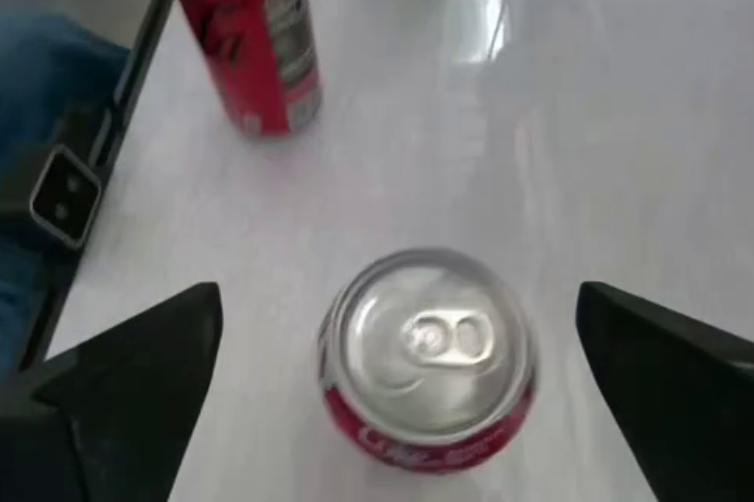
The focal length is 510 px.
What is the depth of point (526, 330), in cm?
13.8
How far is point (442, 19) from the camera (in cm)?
37.2
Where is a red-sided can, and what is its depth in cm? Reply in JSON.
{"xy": [428, 361], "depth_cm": 13.5}
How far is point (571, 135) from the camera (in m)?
0.317
